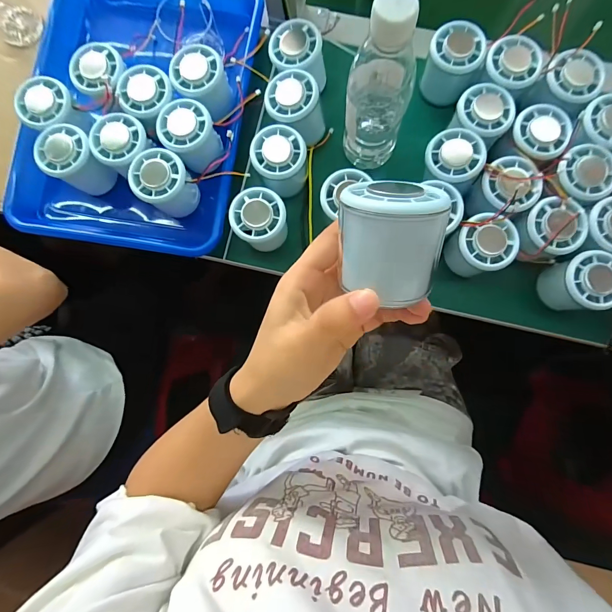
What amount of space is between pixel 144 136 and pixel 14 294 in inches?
8.21

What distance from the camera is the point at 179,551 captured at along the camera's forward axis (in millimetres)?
266

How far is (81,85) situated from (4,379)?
356 mm

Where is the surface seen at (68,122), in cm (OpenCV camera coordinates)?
(-25.0, -19.5, 35.9)

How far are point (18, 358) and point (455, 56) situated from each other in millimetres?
657

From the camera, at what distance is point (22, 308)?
1.178ft

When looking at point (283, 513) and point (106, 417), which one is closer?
point (283, 513)

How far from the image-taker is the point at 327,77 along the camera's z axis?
1.293ft

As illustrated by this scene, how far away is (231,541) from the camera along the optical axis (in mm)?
250

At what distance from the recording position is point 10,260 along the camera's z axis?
0.364m

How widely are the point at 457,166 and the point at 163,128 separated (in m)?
0.301

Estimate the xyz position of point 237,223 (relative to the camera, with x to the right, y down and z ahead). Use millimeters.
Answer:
(-69, -84, 339)

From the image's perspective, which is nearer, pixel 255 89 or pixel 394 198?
pixel 394 198

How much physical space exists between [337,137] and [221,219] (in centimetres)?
16.8

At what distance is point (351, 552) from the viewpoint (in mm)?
236

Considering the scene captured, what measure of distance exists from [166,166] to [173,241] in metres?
0.127

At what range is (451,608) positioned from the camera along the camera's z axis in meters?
0.198

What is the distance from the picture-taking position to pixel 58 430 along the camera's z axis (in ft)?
1.422

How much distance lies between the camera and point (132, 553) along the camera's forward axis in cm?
24.6

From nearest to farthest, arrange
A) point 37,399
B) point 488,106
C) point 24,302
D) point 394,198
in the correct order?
point 394,198, point 488,106, point 24,302, point 37,399

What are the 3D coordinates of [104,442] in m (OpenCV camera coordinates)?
(-0.296, 0.201, 0.508)

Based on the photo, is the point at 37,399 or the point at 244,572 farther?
the point at 37,399

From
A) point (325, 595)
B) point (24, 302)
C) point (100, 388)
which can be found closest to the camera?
point (325, 595)
